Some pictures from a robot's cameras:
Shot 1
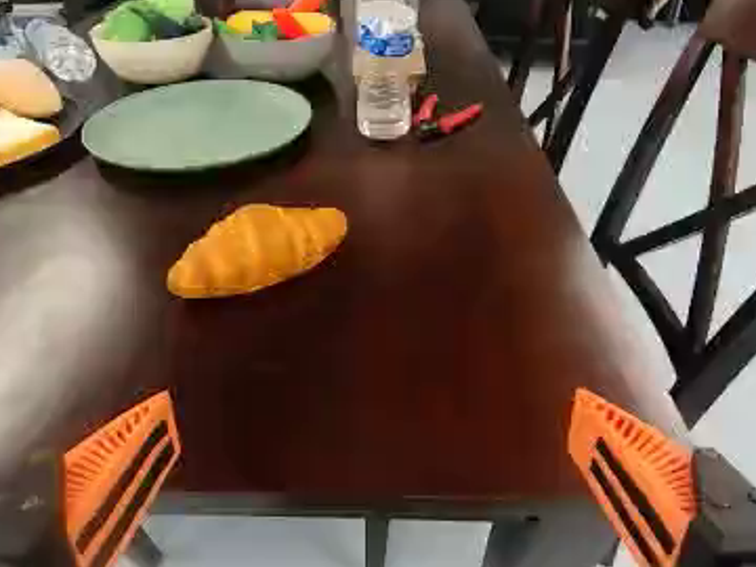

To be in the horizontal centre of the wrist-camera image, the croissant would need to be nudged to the right.
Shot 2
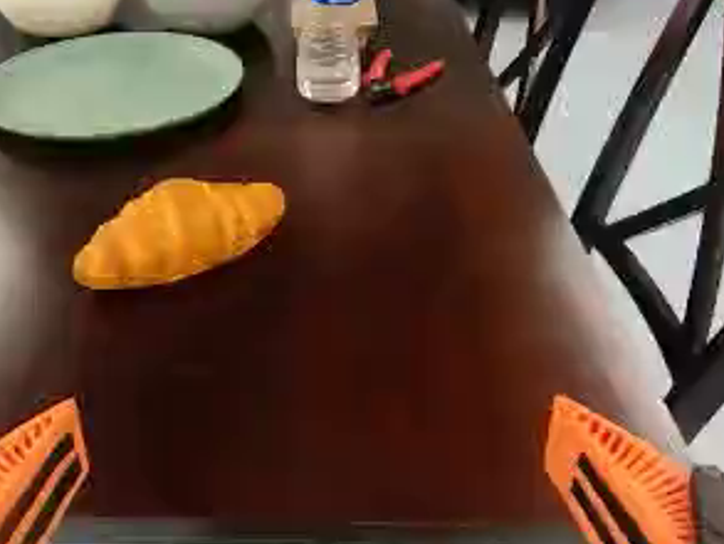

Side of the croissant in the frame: left.
